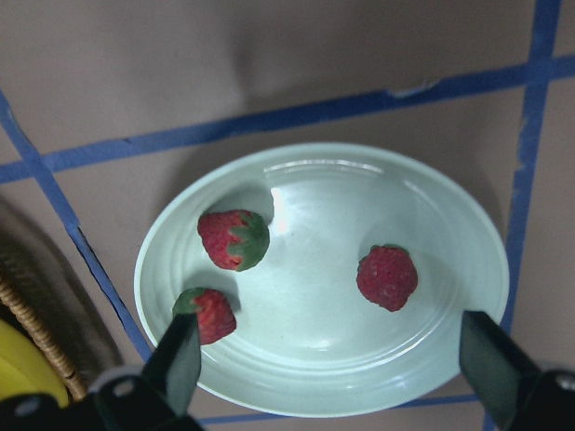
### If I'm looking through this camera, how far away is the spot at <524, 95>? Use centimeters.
18.7 centimeters.

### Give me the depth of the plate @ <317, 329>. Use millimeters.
270 millimeters.

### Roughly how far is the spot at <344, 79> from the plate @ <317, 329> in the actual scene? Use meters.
0.154 meters.

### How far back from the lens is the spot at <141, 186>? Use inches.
8.7 inches.

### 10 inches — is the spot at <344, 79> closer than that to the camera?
Yep.

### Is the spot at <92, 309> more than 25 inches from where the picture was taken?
Nope.

